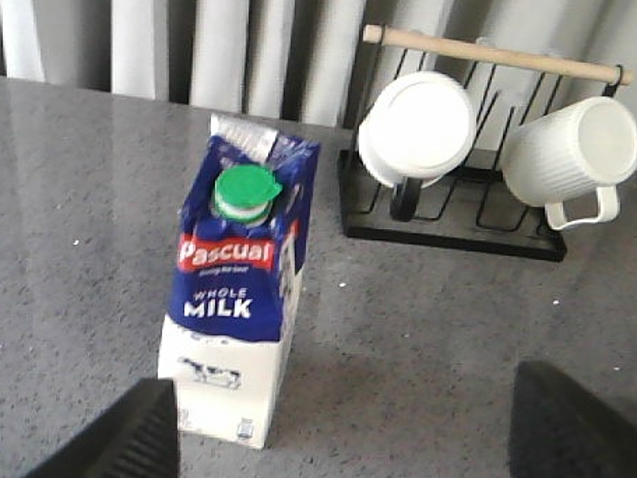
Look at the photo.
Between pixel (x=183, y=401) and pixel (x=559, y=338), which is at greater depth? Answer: That's pixel (x=559, y=338).
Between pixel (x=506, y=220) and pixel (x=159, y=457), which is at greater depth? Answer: That's pixel (x=506, y=220).
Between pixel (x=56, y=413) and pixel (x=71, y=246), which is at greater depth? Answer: That's pixel (x=71, y=246).
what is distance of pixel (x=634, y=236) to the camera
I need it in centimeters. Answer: Around 73.6 cm.
